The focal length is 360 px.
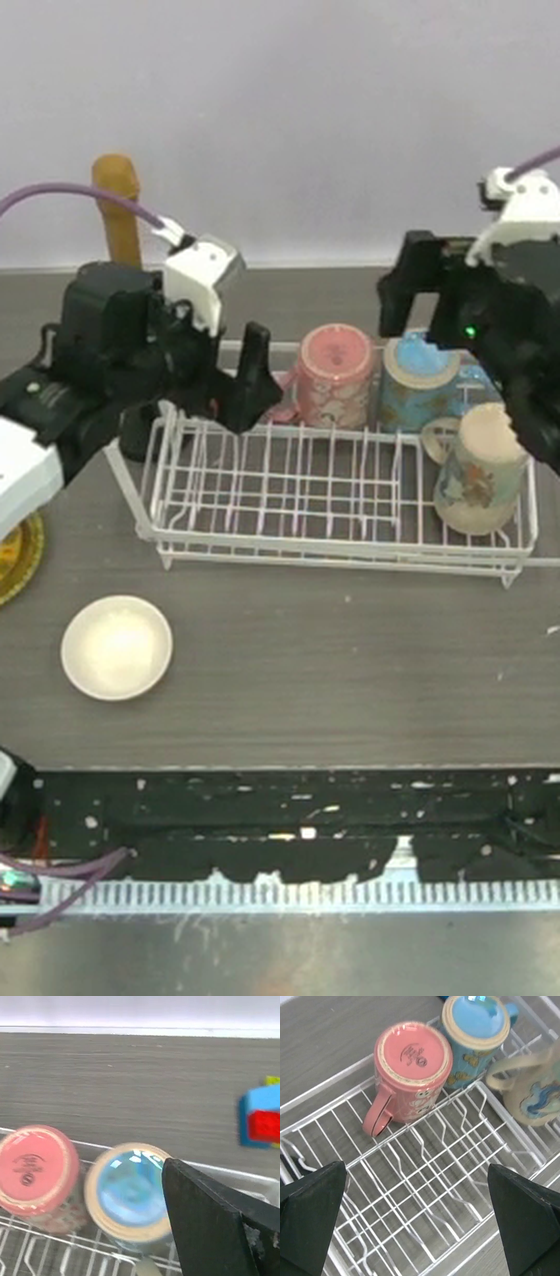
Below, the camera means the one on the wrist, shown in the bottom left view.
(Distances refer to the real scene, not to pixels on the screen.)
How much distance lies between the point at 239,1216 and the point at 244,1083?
454 mm

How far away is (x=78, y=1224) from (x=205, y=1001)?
35.7 centimetres

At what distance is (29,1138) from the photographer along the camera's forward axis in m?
0.320

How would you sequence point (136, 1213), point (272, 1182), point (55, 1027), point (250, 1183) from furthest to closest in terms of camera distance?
point (55, 1027), point (250, 1183), point (272, 1182), point (136, 1213)

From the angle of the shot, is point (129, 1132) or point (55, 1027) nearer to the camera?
point (129, 1132)

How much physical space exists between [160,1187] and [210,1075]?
275mm

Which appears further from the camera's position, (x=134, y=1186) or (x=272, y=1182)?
(x=272, y=1182)

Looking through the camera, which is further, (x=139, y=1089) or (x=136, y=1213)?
(x=139, y=1089)

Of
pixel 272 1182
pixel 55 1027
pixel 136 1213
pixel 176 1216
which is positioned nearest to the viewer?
pixel 176 1216

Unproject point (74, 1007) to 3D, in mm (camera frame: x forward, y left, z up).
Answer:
(553, 104, 203)

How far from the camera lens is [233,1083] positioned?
52.3 centimetres

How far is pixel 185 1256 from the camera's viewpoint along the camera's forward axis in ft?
0.424

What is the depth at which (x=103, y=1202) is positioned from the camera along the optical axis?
0.967 ft

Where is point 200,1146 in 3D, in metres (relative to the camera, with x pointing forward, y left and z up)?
(0.485, -0.073, -0.013)

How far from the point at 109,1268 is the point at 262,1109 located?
0.840 feet

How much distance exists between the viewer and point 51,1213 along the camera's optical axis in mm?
306

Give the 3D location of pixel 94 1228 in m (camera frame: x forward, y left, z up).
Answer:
(0.423, 0.054, -0.109)

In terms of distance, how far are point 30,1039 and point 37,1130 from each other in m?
0.310

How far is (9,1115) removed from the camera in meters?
0.515

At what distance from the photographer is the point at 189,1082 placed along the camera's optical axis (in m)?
0.526

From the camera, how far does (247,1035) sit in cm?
55.6

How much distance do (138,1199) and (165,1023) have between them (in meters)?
0.361

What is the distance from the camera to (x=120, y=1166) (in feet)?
1.005
